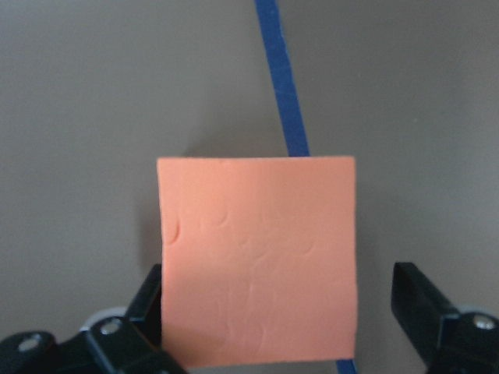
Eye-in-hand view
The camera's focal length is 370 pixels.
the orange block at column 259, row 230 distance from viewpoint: 10.8 centimetres
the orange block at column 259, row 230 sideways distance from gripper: left 0.9 centimetres
